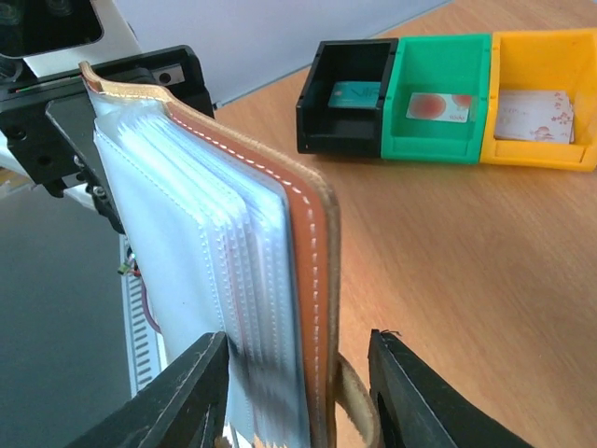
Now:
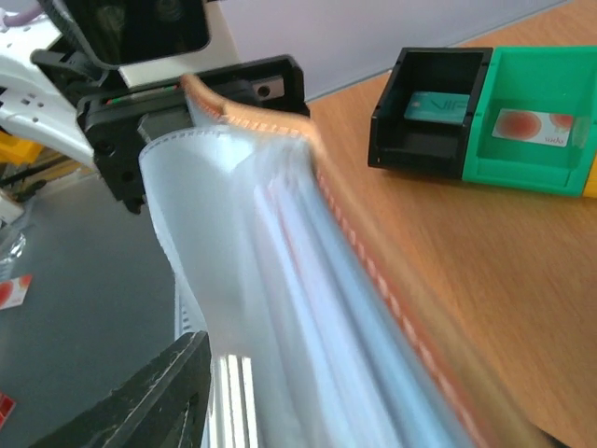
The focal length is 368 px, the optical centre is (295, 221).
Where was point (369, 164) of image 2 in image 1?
[299, 151]
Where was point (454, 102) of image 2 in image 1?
[371, 89]
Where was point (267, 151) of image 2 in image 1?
moved
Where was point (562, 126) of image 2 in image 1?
[462, 105]
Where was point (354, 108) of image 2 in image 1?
[283, 101]
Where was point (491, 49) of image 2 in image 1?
[396, 40]
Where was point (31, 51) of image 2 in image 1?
out of view
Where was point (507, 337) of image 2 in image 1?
[428, 290]
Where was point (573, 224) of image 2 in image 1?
[475, 188]
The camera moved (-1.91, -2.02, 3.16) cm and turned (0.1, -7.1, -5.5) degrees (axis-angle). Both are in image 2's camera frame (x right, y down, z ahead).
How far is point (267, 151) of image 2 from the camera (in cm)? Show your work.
Match in image 1: it moved, so can't triangulate
Depth ≈ 8.7 cm
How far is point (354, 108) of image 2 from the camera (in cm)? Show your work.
Match in image 1: (283, 101)
Lens distortion: small
Corrected for the turn = (283, 101) rotated by (-0.1, 7.1, 5.5) degrees = (340, 103)
Shift in x = 340 − 354 = -14 px
Pixels from centre = 340 − 295 = 45 px
Depth = (focal length × move right − pixels from centre × move ahead) ÷ shift = (368 × (-1.91) − 45 × 3.16) ÷ (-14) = (-702.88 − 142.2) ÷ (-14) = -845.08 ÷ (-14) = 60.4 cm
